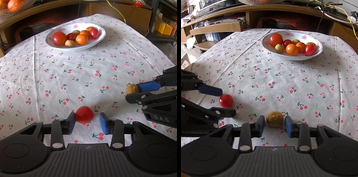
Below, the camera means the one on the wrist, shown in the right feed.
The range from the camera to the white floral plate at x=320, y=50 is 25 centimeters.
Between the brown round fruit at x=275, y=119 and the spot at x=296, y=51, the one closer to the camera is the brown round fruit at x=275, y=119.
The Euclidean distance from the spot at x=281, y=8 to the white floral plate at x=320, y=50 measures 26 centimeters.
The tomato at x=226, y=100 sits 17 centimeters from the camera.
